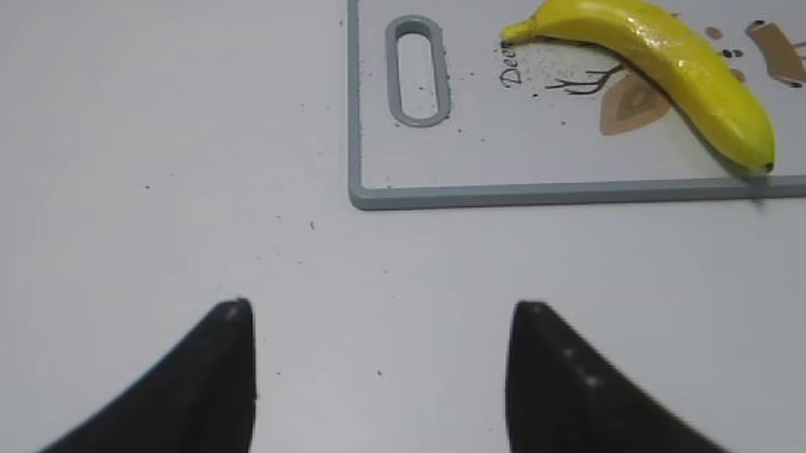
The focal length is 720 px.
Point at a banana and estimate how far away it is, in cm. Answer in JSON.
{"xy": [634, 28], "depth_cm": 45.9}
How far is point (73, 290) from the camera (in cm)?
38.8
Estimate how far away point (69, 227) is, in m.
0.414
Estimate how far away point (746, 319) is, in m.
0.366
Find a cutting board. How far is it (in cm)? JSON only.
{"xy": [462, 120], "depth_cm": 45.5}
